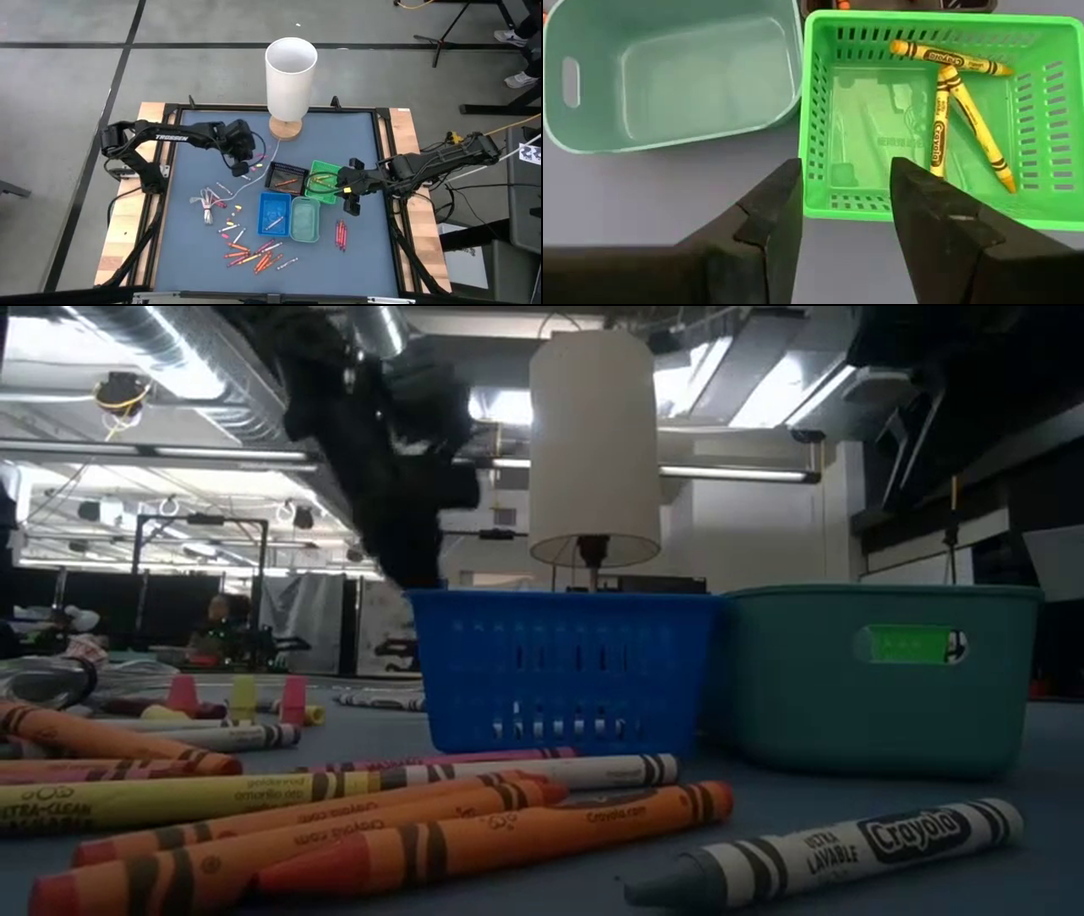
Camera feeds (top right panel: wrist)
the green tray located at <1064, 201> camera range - 19.4cm.
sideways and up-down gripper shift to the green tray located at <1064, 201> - Right by 12.6cm, down by 5.5cm.
